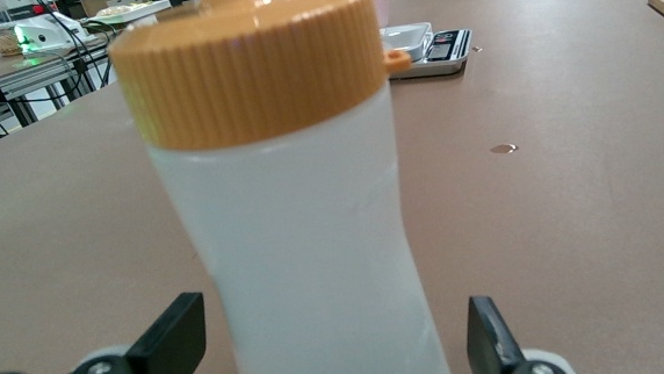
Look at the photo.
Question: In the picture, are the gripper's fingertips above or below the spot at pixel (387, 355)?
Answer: Above.

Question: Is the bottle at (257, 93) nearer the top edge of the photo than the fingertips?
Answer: Yes.

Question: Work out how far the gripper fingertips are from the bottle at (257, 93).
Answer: 11.6 centimetres.

